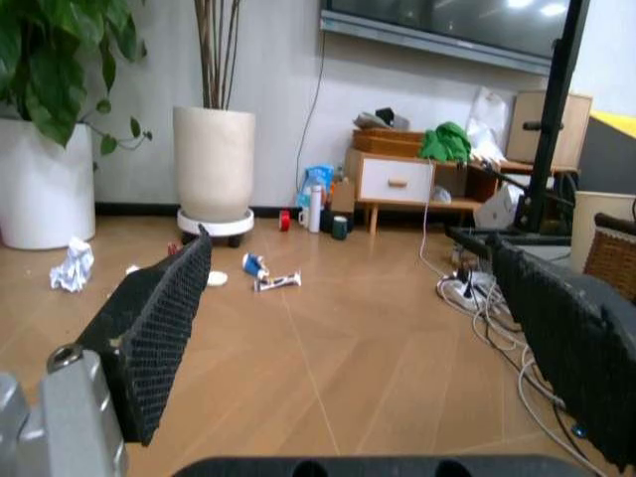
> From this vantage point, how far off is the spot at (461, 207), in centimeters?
205.2 centimeters
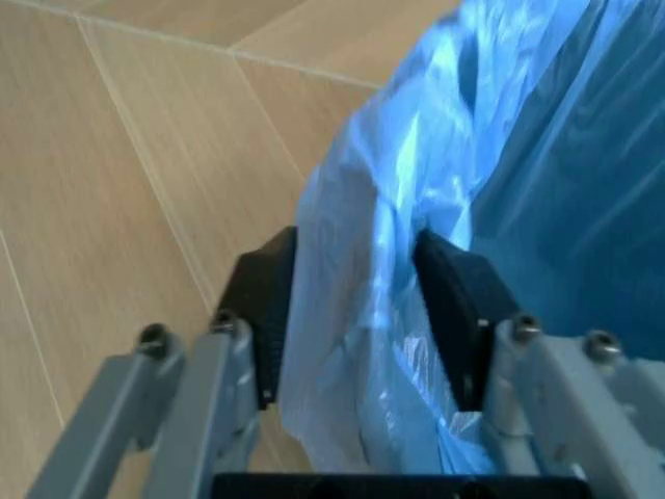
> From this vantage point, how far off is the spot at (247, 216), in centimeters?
34.5 centimeters
